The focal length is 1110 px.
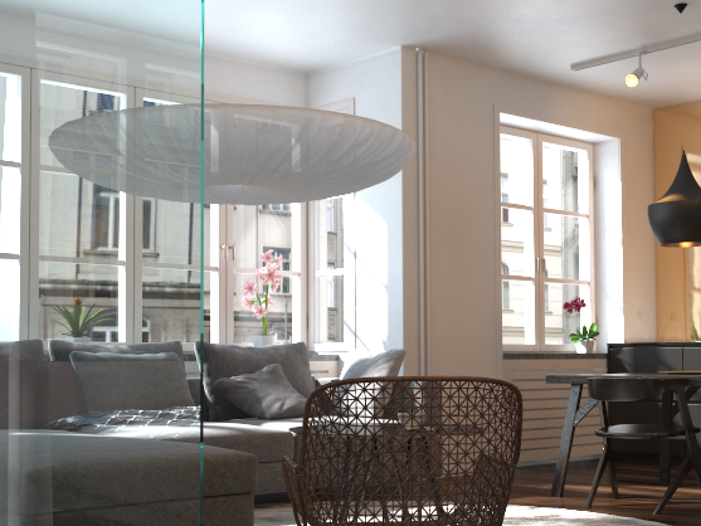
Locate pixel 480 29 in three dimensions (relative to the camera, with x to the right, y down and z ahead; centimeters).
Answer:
(79, -143, 689)

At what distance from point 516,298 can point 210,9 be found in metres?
47.2

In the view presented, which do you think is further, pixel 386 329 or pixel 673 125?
pixel 673 125

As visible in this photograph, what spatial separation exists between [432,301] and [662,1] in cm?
230

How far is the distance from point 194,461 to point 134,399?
1.02 feet

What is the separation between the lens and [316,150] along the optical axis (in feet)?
13.2

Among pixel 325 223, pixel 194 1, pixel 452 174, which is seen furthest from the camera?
pixel 325 223

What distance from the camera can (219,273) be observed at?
7293mm

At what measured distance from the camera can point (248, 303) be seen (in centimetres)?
732

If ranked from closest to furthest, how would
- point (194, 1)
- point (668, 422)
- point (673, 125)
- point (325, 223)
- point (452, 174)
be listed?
1. point (194, 1)
2. point (668, 422)
3. point (452, 174)
4. point (673, 125)
5. point (325, 223)

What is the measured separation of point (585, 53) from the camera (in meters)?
7.43

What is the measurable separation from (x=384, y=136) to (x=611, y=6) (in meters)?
2.87

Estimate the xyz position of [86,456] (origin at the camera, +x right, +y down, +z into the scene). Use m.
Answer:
(-0.72, 0.52, 3.00)

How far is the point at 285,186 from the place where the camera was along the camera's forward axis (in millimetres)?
4404

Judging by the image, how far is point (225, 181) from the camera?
425 centimetres

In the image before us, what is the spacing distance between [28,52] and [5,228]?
0.54 meters

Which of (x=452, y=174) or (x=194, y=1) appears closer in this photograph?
(x=194, y=1)

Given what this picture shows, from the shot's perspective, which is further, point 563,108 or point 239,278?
point 239,278

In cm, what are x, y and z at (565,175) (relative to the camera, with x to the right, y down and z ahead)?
(1066, -432, 5538)

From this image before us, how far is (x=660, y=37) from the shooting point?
7.07 meters

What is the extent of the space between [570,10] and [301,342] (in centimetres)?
257

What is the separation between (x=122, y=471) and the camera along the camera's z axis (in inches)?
112

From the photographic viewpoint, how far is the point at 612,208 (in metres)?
8.77
